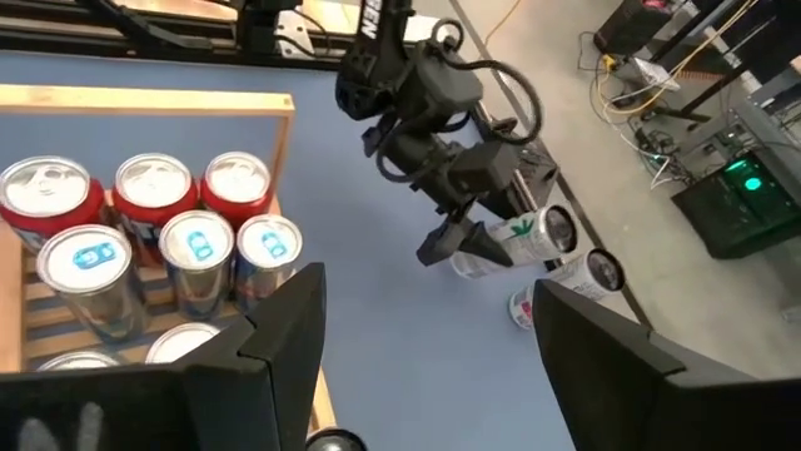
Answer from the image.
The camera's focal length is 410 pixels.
**Question:** how wide the leaning-looking neighbour can at (195, 242) is in cm? Reply in plain English.
**Answer:** I'd estimate 5.2 cm.

**Question:** Let me know the depth of the leaning-looking neighbour can at (195, 242). I need it in cm. Reply in plain English.
**Answer:** That's 31.8 cm.

**Question:** How far from the white-and-red can at (154, 193) is the leaning-looking neighbour can at (195, 242) in cm? Reply in plain English.
**Answer:** It comes to 6.2 cm.

